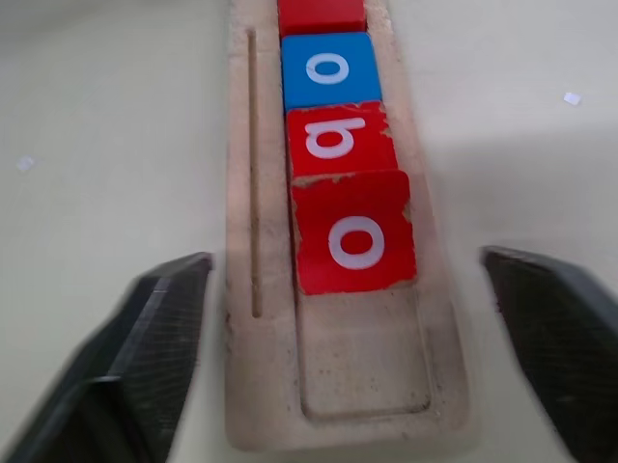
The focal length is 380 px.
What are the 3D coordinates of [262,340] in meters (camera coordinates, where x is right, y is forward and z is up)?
(-0.011, 0.095, -0.027)

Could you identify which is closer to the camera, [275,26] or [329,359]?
[329,359]

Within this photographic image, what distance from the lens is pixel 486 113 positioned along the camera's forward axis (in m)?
0.128

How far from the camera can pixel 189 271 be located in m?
0.082

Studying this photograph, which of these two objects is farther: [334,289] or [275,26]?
[275,26]

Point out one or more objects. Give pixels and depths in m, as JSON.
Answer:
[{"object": "tray", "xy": [362, 385], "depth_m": 0.091}]

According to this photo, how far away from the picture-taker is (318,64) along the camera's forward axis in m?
0.125

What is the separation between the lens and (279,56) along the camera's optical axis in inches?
5.16

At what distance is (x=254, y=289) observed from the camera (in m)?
0.100

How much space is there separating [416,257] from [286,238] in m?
0.036

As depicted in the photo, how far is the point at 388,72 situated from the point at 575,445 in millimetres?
114

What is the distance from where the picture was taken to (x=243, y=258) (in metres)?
0.104

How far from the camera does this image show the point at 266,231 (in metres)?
0.107

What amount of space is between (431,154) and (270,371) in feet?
0.268

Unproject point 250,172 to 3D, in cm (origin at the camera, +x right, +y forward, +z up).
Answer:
(-1.6, 11.5, 1.8)

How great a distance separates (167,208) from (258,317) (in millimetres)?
45

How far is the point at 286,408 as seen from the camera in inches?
3.50
